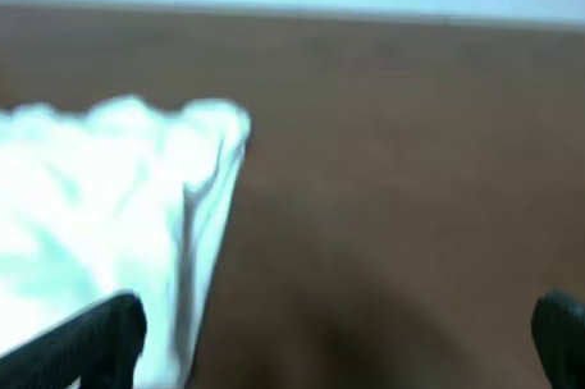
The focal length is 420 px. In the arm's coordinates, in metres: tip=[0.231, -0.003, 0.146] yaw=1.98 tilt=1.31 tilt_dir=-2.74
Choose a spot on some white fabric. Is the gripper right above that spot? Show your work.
White fabric: pixel (69, 195)
Going straight down, the gripper lands: below the image
Error right in the image ~ -0.176 m
Error up in the image ~ 0.145 m
Image right, in the arm's axes = (cos(yaw), sin(yaw)) = (cos(1.98), sin(1.98)) = (-0.398, 0.917)
Image up, in the arm's axes = (-sin(yaw), cos(yaw)) = (-0.917, -0.398)
Move = error right * image right + error up * image up = -0.176 * (-0.398, 0.917) + 0.145 * (-0.917, -0.398) = (-0.063, -0.219) m
New position = tip + move = (0.231, -0.003) + (-0.063, -0.219) = (0.168, -0.222) m
Length of the move = sqrt((-0.063)**2 + (-0.219)**2) = 0.228 m
Lined up (within 0.02 m)? 0.228 >= 0.02, so no
